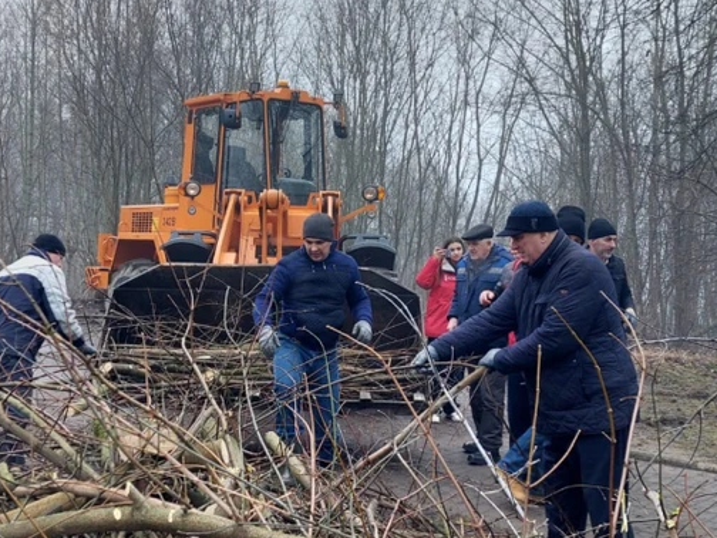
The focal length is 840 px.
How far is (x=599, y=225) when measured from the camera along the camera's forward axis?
6.18 m

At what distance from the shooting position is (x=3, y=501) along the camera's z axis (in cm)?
281

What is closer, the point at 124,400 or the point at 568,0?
the point at 124,400

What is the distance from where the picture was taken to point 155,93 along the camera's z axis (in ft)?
61.5

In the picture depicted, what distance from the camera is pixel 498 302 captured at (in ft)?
13.9

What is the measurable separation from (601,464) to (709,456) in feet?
13.1

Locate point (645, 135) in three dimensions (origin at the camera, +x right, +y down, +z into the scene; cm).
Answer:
(591, -278, 1801)

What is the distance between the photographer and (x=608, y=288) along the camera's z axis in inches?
149

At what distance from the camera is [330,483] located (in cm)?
293

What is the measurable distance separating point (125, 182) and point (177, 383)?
15.3 metres

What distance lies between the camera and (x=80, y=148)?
25.0m

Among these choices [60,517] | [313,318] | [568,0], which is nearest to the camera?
[60,517]

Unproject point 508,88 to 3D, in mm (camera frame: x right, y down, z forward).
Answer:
(3991, -4847, 22906)

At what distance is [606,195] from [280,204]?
12.7m

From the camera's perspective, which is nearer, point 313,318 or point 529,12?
point 313,318

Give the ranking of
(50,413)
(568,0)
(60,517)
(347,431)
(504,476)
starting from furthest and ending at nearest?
(568,0), (347,431), (50,413), (504,476), (60,517)

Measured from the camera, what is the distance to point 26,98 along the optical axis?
980 inches

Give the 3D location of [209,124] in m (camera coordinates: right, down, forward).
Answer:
(-1.67, -1.62, 9.26)

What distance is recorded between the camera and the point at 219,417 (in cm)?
329

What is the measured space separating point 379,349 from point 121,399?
14.0 ft

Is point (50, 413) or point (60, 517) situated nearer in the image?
point (60, 517)

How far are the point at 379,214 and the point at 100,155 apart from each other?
8.77 m

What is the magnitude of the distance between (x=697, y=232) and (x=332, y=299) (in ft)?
43.5
